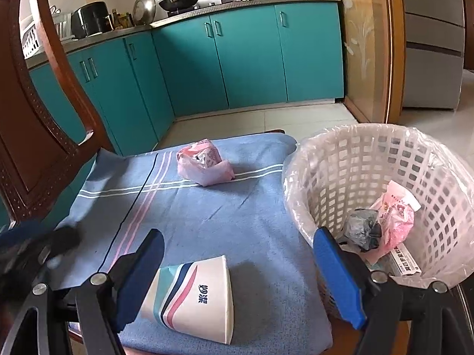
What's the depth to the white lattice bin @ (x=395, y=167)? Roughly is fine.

About 34 centimeters

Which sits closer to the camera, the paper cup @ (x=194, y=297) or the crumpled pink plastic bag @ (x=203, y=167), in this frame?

The paper cup

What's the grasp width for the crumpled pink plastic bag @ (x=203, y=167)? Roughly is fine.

About 7 centimeters

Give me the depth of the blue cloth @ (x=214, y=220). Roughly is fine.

About 30 centimeters

